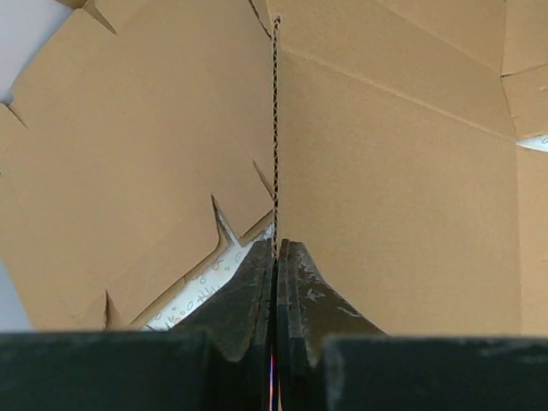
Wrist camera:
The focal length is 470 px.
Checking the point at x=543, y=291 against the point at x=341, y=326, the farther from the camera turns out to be the point at x=543, y=291.
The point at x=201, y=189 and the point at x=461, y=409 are 48.0 cm apart.
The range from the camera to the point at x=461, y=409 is 3.0 cm.
